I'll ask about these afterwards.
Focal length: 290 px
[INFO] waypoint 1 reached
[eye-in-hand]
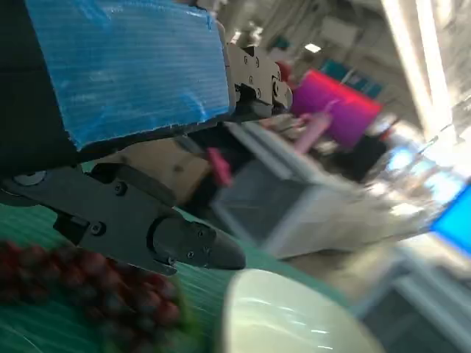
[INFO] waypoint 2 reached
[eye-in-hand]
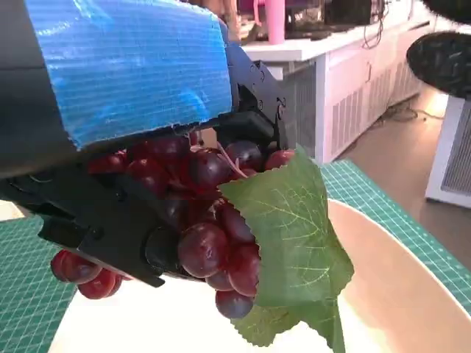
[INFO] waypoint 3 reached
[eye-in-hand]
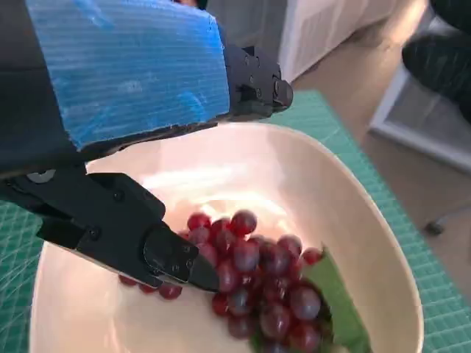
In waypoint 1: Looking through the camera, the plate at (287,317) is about 37 centimetres away.
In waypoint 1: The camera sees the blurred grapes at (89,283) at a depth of 23 centimetres.
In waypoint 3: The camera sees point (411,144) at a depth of 161 centimetres.
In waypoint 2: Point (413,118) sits 259 centimetres from the camera.
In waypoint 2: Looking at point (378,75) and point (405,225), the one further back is point (378,75).
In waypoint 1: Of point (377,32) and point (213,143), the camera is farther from point (377,32).
